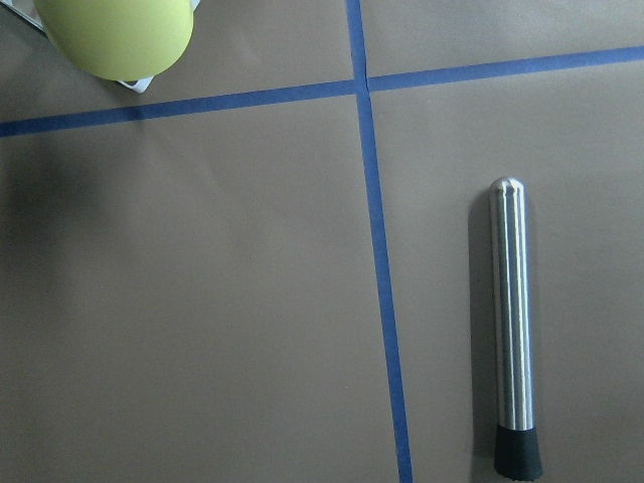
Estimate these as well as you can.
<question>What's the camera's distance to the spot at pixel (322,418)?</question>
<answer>The depth is 34.5 centimetres.</answer>
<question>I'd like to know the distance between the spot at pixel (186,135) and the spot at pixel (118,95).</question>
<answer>That's roughly 5.5 centimetres.</answer>
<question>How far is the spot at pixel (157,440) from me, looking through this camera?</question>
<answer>34.5 centimetres from the camera.</answer>
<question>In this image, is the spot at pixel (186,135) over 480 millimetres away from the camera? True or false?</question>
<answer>False.</answer>
